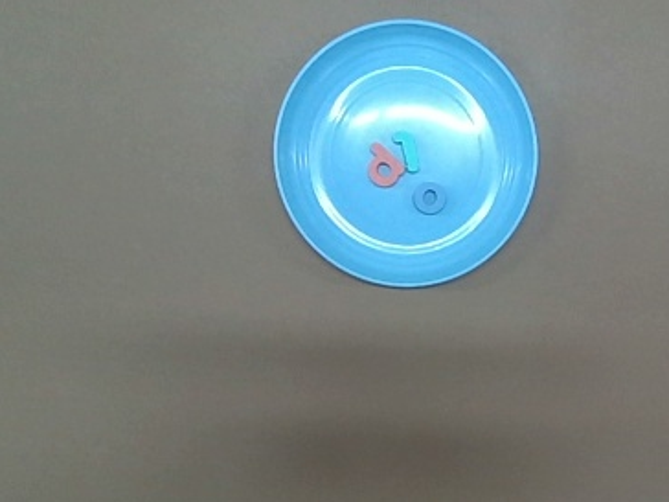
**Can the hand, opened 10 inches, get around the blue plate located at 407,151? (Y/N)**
Y

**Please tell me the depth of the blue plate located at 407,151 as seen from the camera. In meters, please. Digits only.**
0.552

